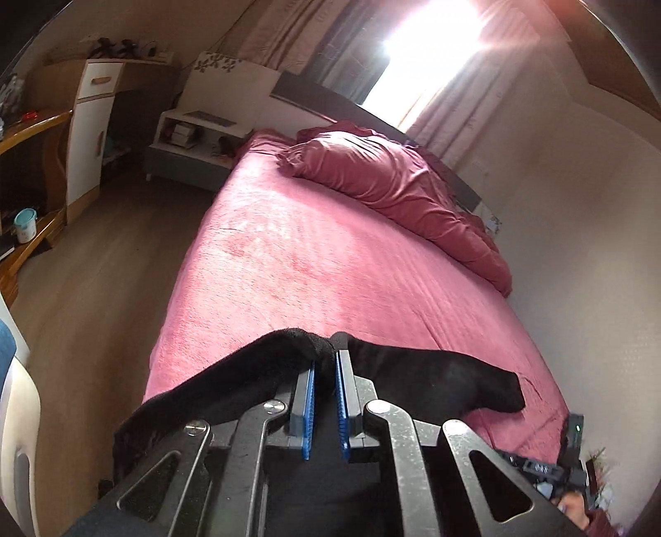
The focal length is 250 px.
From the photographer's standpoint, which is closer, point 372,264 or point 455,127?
point 372,264

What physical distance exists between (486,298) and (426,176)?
0.670 m

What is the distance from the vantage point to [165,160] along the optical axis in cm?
103.5

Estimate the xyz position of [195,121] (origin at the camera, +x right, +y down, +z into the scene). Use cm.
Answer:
(-70.6, -90.9, 102.7)

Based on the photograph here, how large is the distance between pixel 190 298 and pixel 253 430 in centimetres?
29.6

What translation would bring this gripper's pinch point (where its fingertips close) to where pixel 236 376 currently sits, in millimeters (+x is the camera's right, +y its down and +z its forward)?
(-51, 17, 4)

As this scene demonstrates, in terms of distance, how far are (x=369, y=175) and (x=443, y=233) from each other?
47.1cm

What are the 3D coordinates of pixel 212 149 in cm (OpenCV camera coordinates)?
(-66.1, -81.0, 121.5)

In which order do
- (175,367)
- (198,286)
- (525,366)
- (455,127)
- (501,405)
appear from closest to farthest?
(175,367), (198,286), (501,405), (525,366), (455,127)

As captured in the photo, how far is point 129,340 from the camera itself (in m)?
0.578

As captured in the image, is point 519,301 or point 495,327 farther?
point 519,301

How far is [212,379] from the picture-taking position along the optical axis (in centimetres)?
13.1

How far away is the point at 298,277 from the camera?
444 mm

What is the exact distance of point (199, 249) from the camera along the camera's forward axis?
391 millimetres

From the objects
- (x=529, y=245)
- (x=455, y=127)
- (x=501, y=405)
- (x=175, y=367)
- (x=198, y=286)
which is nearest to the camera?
(x=175, y=367)

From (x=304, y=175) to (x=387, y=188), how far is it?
0.344 meters

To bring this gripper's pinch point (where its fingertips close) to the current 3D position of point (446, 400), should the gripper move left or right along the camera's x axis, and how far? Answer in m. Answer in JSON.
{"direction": "right", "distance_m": 0.208}

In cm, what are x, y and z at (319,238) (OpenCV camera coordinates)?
(-1.3, -11.6, 58.7)

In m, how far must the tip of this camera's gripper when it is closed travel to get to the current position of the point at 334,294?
0.326

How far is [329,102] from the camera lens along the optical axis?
1.256 m

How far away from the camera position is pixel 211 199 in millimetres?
1307

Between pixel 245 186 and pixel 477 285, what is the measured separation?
1.139 m

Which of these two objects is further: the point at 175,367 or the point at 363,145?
the point at 363,145

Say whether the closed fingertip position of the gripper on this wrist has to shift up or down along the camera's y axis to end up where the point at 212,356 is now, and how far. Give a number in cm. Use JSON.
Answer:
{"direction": "down", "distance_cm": 4.4}

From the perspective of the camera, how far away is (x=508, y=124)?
1520 millimetres

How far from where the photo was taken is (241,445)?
0.197 ft

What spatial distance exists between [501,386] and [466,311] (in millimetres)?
337
